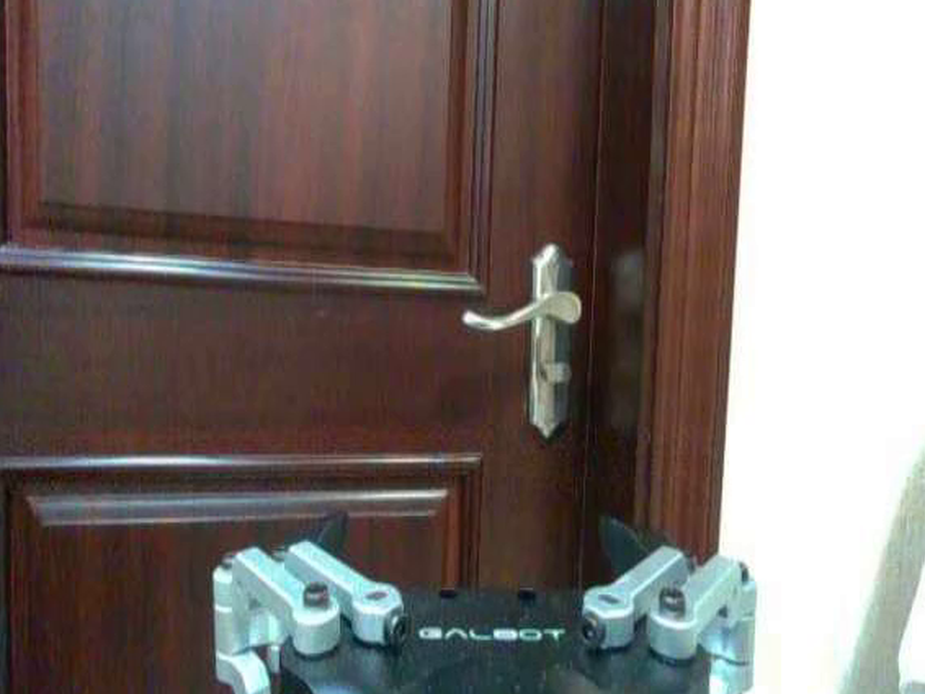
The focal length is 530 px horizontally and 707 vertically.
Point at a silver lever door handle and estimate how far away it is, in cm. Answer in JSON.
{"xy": [563, 306], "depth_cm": 51.6}
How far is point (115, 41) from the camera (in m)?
0.464
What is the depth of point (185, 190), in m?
0.482
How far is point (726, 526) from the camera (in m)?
0.510
